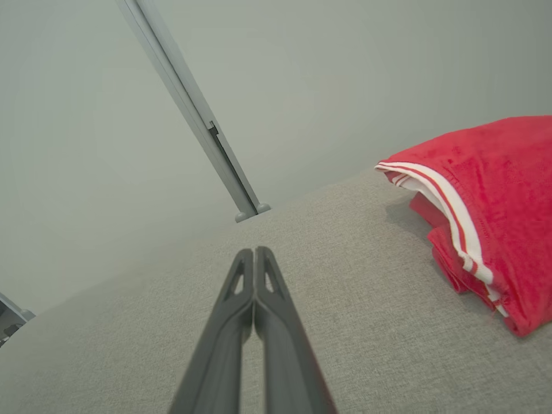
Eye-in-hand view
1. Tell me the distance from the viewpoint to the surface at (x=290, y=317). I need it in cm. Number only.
7.2
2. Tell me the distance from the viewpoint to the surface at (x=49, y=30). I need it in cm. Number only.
61.3
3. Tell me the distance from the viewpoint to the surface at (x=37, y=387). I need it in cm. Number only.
32.5
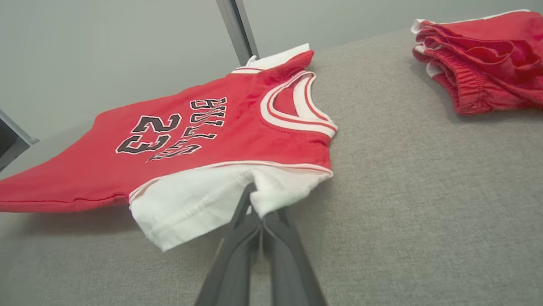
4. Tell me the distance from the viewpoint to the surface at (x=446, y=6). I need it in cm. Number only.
67.8
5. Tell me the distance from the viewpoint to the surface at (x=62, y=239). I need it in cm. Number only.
26.2
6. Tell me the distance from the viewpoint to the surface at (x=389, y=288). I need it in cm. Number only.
15.8
